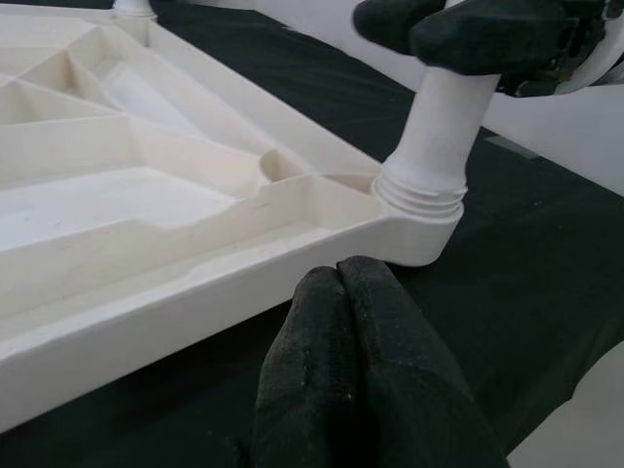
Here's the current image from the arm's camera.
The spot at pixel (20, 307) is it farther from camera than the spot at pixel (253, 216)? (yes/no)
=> no
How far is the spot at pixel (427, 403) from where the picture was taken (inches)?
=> 2.2 inches
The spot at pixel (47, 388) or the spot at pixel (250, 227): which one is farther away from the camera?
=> the spot at pixel (250, 227)
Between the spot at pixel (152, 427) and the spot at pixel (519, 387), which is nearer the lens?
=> the spot at pixel (152, 427)
